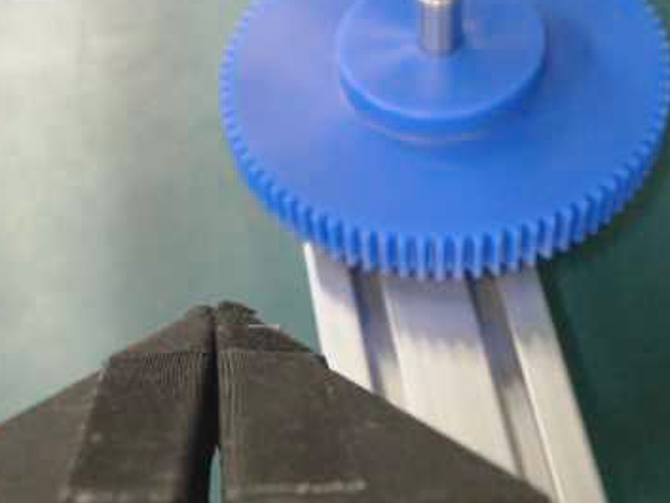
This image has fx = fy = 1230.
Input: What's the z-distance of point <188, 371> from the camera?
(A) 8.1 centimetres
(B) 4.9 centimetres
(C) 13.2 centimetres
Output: (C)
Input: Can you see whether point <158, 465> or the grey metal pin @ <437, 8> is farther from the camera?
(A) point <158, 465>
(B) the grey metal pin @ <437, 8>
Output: (B)
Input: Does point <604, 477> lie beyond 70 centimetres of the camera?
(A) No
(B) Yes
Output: (A)
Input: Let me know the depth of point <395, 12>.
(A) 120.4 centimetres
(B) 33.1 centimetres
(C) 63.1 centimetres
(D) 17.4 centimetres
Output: (B)
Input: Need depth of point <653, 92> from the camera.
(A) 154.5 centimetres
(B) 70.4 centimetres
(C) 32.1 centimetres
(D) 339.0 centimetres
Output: (C)
